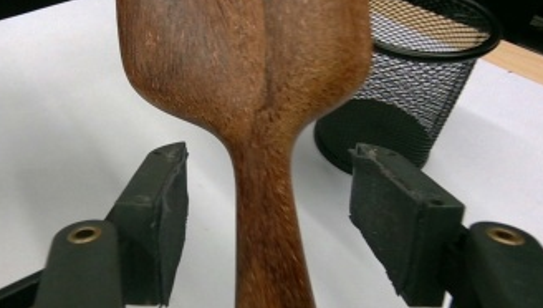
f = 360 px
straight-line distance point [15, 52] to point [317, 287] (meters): 0.361
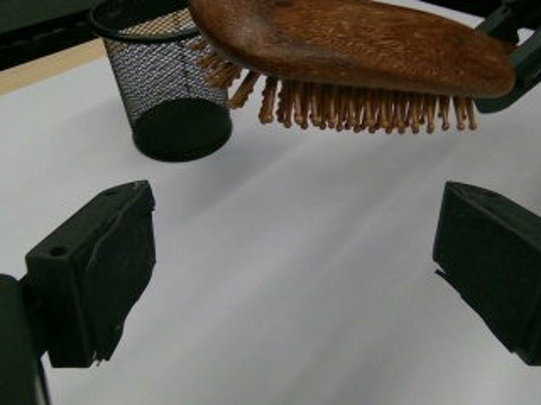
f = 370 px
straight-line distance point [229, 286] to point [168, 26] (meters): 0.206
